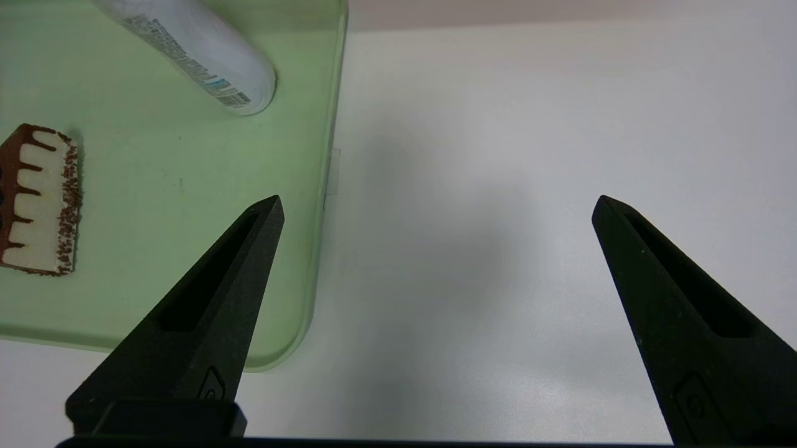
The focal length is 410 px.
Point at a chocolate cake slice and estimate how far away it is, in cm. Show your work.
Position in the image: (34, 199)
Edges: (40, 126), (40, 274)
Span in pixels = 274 - 126 = 148 px
Real span ≈ 9.8 cm
Distance from the camera = focal length · real span / span in pixels = 410 · 9.8 / 148 = 27.1 cm
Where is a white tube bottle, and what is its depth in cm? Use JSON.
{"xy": [199, 50], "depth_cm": 20.9}
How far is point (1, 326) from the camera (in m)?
0.28
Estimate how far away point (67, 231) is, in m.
0.28
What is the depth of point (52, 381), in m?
0.27
